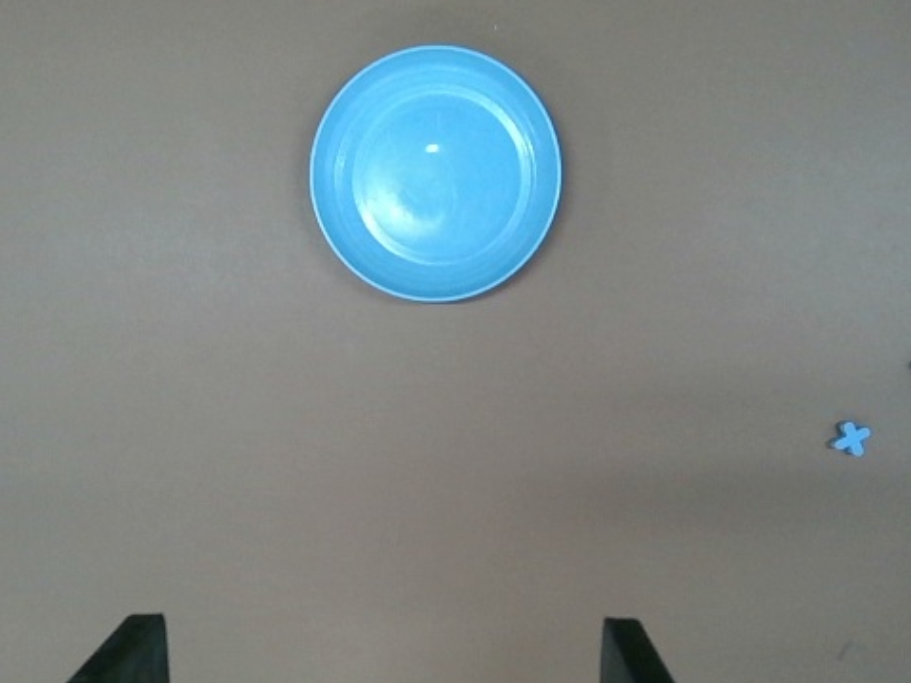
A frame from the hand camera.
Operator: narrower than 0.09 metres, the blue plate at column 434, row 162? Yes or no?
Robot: No
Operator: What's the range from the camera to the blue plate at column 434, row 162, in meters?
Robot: Around 0.599 metres.
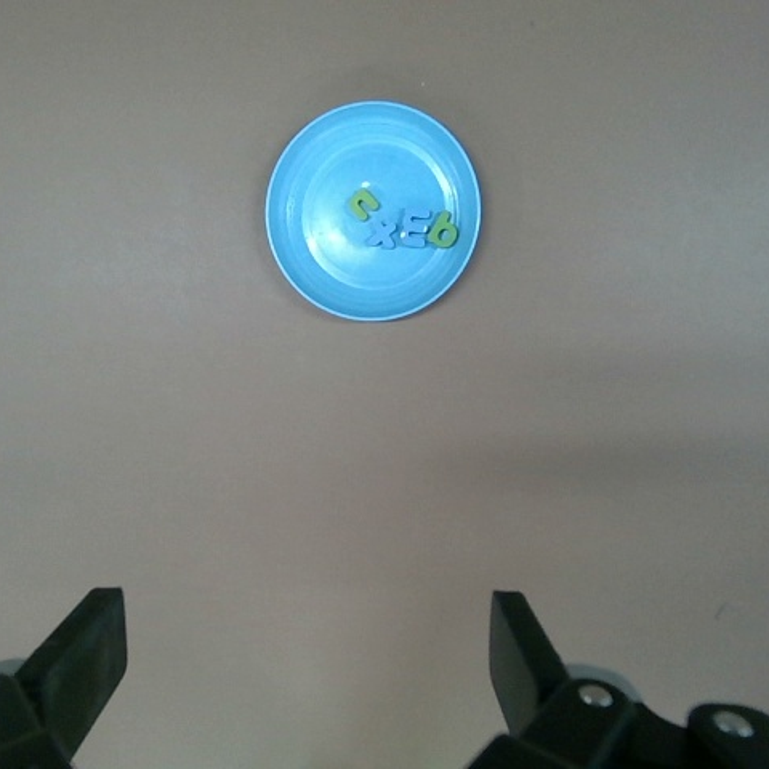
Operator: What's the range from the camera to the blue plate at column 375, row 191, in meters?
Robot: Around 0.589 metres.
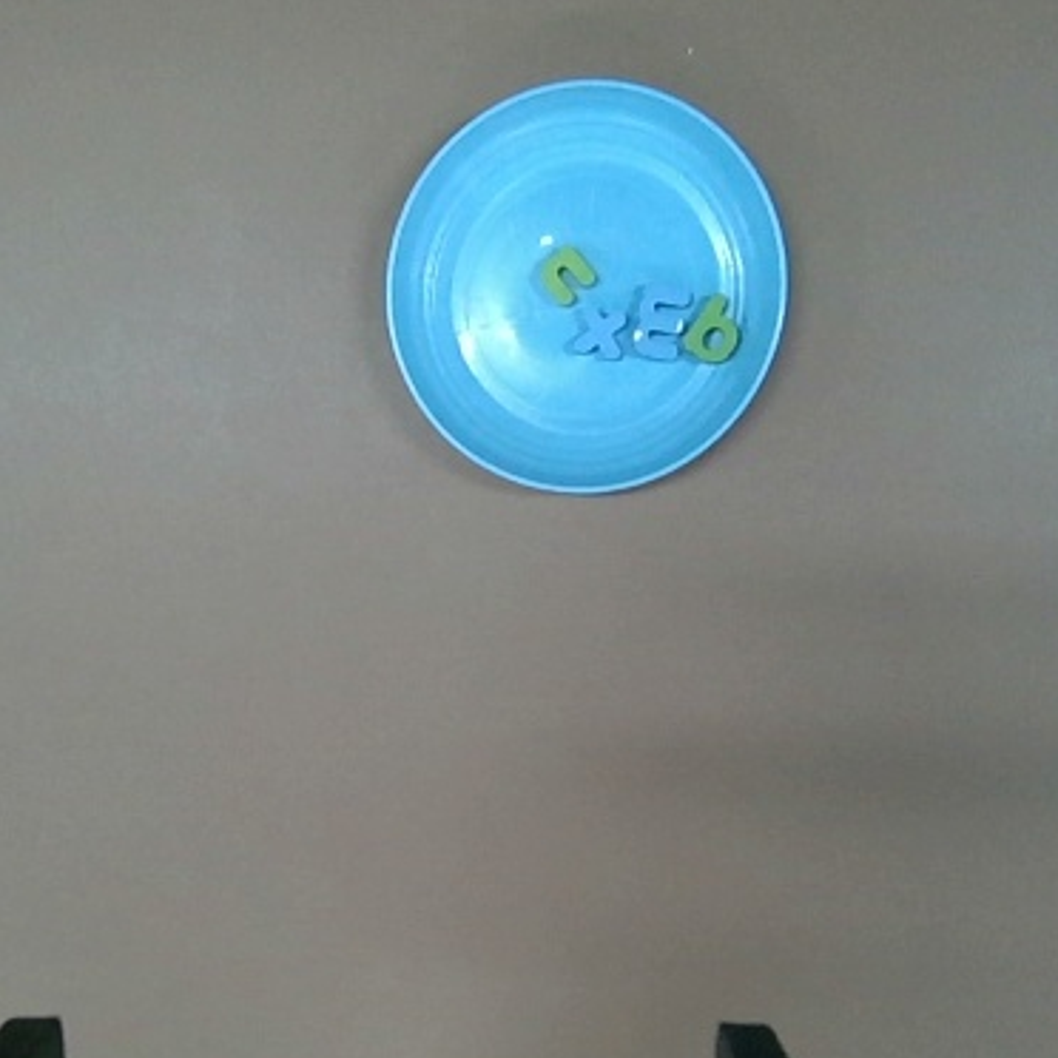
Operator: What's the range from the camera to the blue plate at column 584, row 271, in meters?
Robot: Around 0.563 metres.
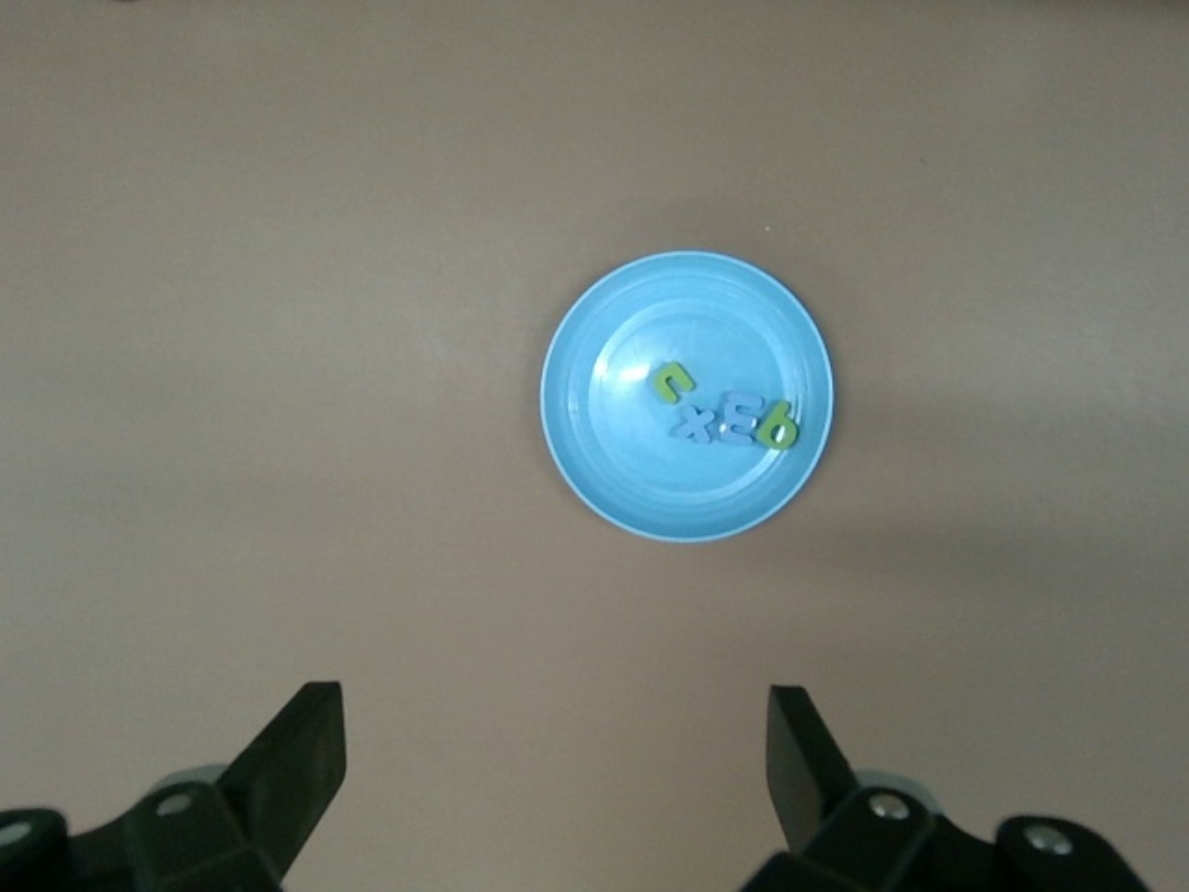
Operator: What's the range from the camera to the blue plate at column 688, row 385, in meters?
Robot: Around 0.506 metres.
